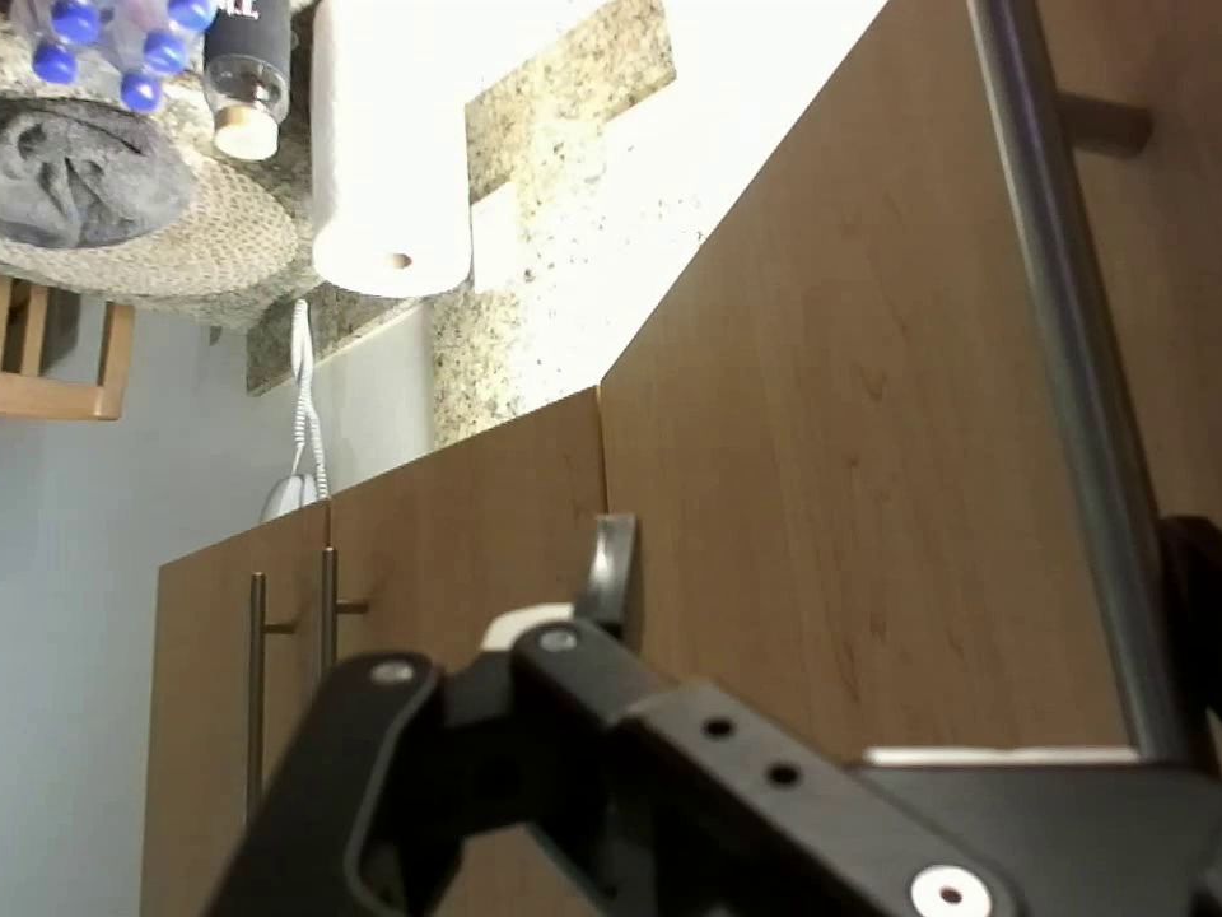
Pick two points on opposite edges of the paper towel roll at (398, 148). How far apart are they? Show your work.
Real size ≈ 15.2 cm
Opposite edges: (314, 149), (465, 148)
Size in pixels = √((465 − 314)² + (149 − 148)²) = 151 px
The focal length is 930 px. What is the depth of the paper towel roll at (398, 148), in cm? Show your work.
Depth = focal length × real size / size in pixels = 930 × 15.2 / 151 = 93.6 cm
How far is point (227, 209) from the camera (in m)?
1.128
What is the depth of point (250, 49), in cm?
84.9
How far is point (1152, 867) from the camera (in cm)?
8.3
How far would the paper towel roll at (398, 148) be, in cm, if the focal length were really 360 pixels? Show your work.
Depth = focal length × real size / size in pixels = 360 × 15.2 / 151 = 36.2 cm
